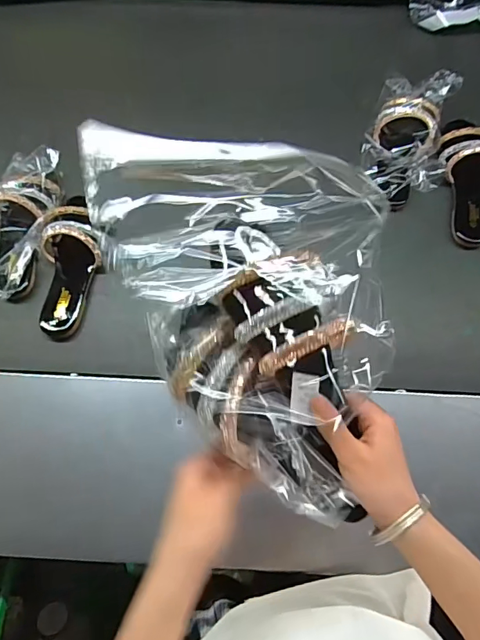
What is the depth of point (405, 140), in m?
0.735
